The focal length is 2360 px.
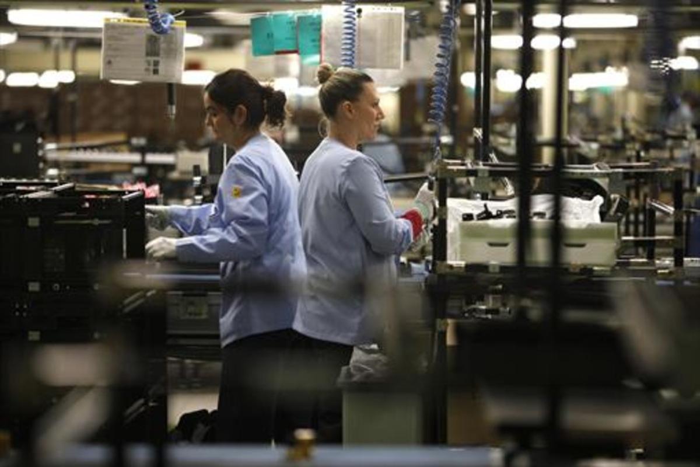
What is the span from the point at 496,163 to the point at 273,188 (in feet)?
5.11

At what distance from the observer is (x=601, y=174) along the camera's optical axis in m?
8.93

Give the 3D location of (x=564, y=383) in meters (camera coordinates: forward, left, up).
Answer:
(3.82, -0.35, -0.24)

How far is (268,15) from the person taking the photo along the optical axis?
11.0m

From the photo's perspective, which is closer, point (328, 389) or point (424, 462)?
point (424, 462)

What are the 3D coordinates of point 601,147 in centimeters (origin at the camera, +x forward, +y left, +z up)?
(1856, -197, 68)

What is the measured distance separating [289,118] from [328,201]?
108cm

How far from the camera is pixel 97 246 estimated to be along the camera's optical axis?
823 centimetres

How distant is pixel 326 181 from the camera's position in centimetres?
800

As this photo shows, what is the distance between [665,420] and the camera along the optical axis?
422 cm

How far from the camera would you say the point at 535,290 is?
420 cm

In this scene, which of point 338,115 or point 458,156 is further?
point 458,156

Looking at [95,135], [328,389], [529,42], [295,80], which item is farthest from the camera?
[95,135]

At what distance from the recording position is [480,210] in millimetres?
9236

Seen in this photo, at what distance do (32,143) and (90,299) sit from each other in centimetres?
1060

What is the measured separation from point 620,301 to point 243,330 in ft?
11.2

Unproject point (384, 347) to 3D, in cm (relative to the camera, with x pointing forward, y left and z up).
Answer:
(853, -12, -41)

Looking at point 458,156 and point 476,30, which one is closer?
point 476,30

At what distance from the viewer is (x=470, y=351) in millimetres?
4146

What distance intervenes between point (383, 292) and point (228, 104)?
3.64m

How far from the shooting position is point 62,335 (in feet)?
26.4

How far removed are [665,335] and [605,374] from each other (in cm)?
27

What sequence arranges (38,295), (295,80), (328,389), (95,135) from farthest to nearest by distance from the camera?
(95,135) → (295,80) → (38,295) → (328,389)
